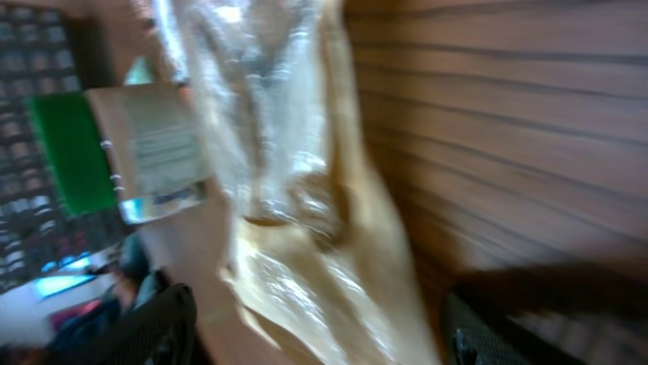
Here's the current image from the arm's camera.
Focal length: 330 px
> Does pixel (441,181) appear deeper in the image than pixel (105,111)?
nope
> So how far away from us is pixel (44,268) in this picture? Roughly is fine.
18 inches
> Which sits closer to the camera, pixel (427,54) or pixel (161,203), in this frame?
pixel (427,54)
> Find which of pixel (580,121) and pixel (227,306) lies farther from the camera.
pixel (227,306)
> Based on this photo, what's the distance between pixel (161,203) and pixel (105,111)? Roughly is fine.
3 inches
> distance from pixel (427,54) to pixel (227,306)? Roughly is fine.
11 inches
